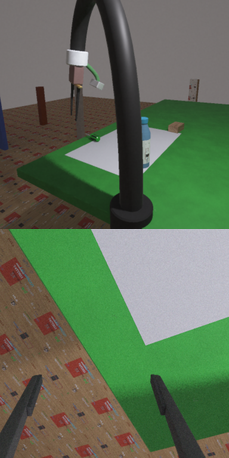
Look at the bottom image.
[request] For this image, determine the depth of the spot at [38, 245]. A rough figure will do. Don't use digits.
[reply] two hundred nineteen millimetres
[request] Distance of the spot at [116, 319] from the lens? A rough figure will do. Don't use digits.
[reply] two hundred forty-eight millimetres
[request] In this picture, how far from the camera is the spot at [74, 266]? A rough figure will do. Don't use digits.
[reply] two hundred twenty-six millimetres
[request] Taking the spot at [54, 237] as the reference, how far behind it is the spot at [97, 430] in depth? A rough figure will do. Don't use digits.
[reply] one thousand ninety-nine millimetres
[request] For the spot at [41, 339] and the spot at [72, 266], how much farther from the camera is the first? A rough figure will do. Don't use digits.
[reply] eight hundred fifty-seven millimetres
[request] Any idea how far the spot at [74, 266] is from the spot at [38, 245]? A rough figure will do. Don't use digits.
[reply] thirty-four millimetres
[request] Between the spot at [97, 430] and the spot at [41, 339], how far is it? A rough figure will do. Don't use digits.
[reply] five hundred thirty-seven millimetres
